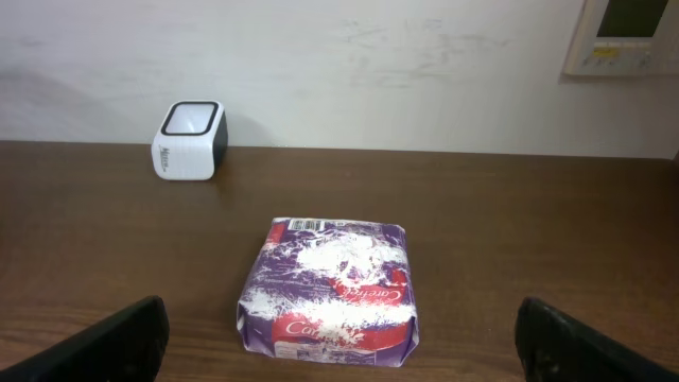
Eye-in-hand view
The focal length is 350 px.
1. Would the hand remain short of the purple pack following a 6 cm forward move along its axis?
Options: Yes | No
Yes
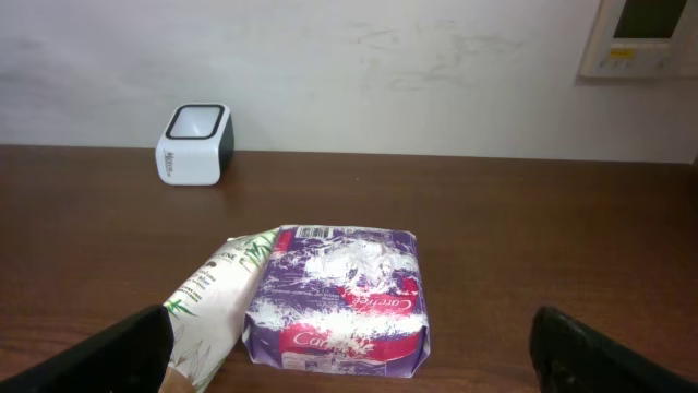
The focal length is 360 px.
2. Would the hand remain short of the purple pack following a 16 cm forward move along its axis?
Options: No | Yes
No
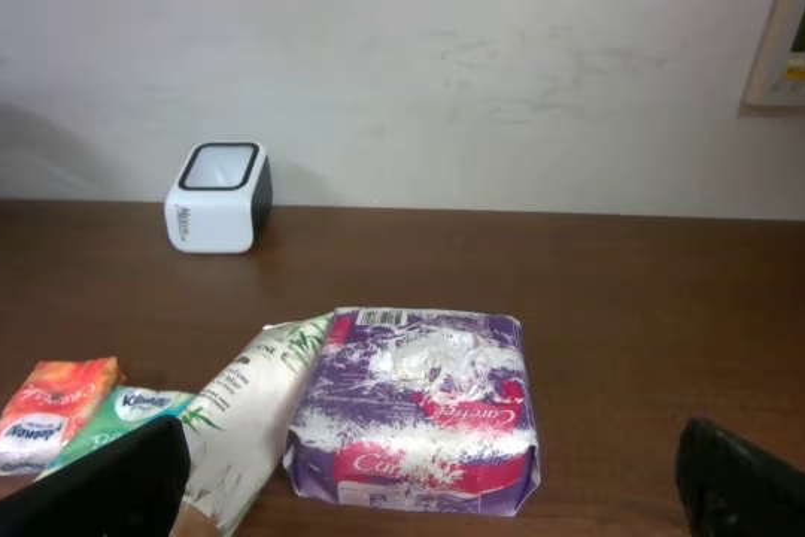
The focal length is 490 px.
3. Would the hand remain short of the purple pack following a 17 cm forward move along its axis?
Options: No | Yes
No
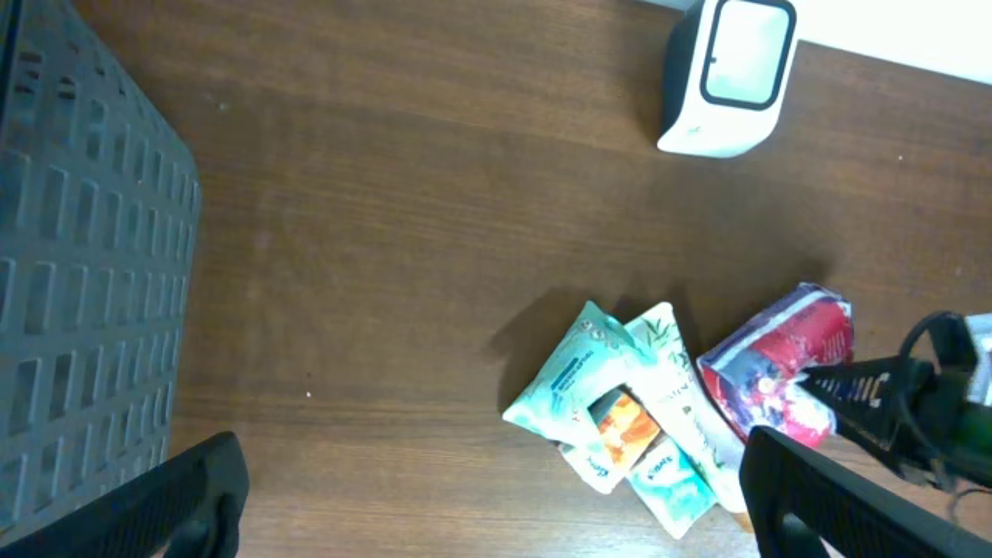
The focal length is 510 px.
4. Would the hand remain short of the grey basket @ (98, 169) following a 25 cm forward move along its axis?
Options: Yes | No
No
